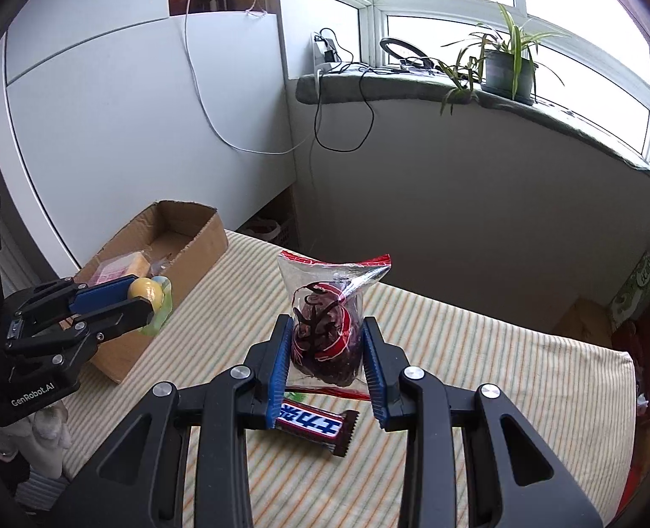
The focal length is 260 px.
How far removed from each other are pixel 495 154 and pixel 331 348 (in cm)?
55.8

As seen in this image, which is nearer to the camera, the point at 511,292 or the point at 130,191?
the point at 130,191

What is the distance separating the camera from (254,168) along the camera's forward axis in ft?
1.96

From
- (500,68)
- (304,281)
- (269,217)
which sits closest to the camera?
(304,281)

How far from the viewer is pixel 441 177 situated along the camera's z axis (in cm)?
53.2

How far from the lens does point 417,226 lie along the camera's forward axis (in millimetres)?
647

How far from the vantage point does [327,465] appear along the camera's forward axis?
165 millimetres

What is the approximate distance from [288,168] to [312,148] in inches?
4.00

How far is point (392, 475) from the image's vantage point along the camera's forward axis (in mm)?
153

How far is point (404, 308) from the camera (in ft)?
0.89

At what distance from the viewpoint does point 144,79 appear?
0.878 ft

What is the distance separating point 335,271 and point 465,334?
0.663 ft

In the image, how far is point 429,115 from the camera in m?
0.46

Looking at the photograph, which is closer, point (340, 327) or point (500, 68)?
point (340, 327)

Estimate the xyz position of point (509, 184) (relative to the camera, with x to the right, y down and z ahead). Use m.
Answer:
(0.409, -0.173, 0.451)

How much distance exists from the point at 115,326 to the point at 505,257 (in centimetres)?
74.1

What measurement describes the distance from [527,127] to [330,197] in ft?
1.82

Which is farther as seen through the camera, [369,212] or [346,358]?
[369,212]

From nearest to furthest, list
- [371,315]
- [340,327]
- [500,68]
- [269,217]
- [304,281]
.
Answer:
[340,327] → [304,281] → [371,315] → [500,68] → [269,217]

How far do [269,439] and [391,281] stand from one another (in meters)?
0.70

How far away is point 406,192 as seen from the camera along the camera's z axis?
60.3cm

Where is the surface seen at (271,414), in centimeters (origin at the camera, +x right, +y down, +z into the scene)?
(-1.6, 4.5, 6.8)

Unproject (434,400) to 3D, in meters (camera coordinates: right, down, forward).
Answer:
(0.032, 0.040, 0.064)
